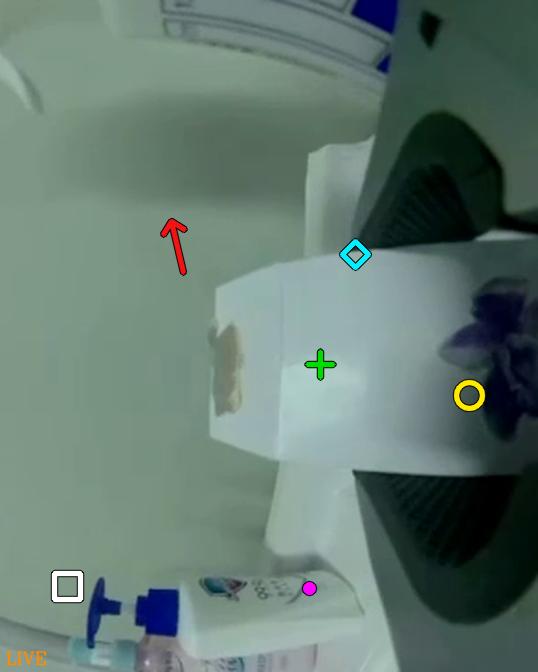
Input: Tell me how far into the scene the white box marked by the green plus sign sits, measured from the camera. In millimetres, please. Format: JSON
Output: {"answer_mm": 66}
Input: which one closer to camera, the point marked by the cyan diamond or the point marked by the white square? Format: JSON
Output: {"answer": "point marked by the cyan diamond"}
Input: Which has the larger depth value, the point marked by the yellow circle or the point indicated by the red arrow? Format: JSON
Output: {"answer": "point indicated by the red arrow"}
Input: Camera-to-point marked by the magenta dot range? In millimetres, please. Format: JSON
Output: {"answer_mm": 140}
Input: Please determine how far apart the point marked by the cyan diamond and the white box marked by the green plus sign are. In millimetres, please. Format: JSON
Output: {"answer_mm": 29}
